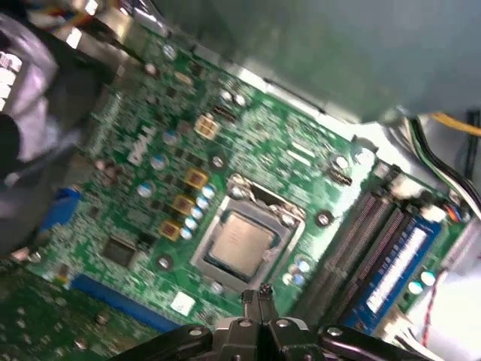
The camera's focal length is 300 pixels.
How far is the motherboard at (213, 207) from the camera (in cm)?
19.3
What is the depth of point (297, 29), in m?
0.095
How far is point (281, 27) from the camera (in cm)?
9.9
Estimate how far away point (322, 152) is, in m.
0.182
